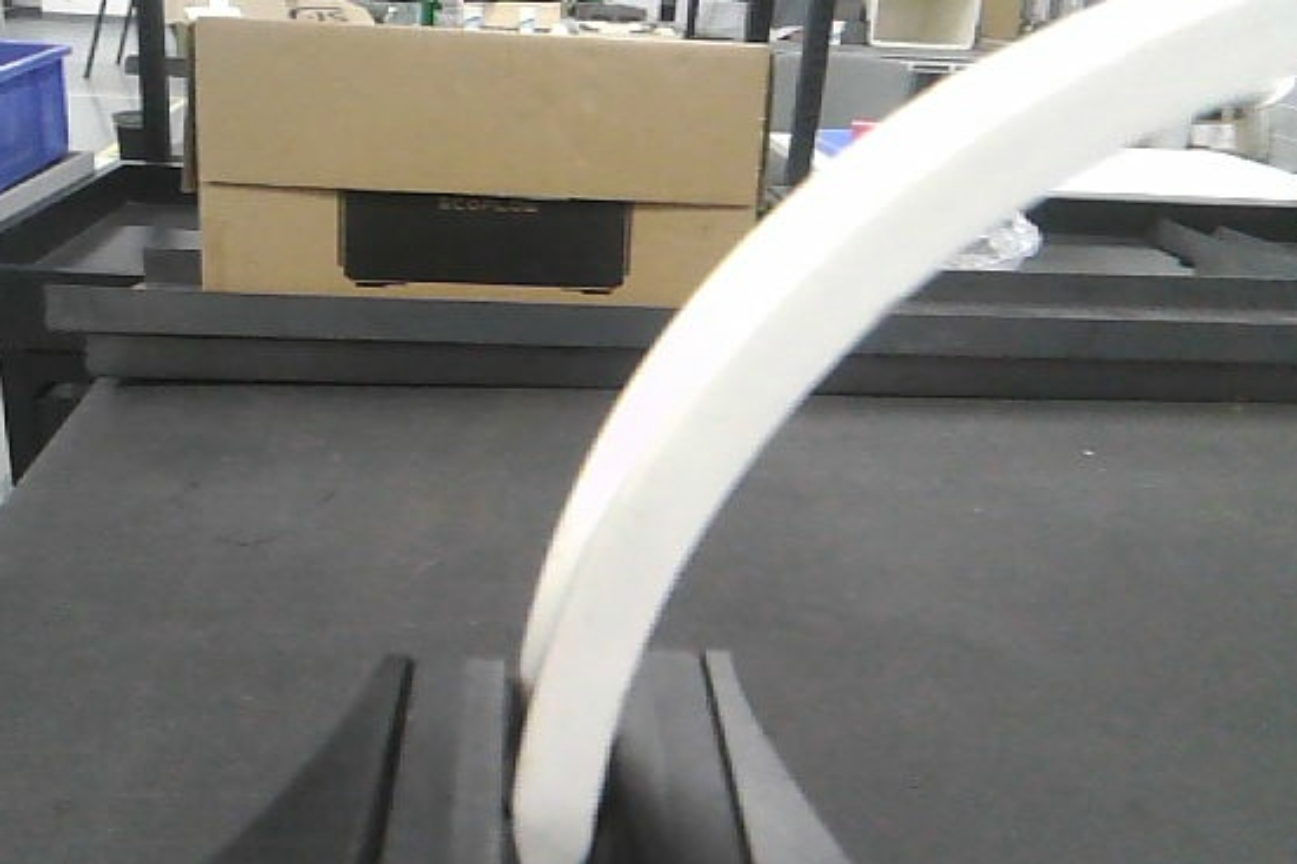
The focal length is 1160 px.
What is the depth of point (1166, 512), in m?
0.819
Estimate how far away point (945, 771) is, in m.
0.557
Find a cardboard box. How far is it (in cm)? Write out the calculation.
Pixel: (431, 163)
Edge pixels: (199, 154), (759, 173)
Size in the image = √((759 − 199)² + (173 − 154)²) = 560 px
Physical size ≈ 46.7 cm
Distance = focal length × physical size / size in the image = 1160 × 46.7 / 560 = 96.7 cm
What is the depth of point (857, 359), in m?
1.013
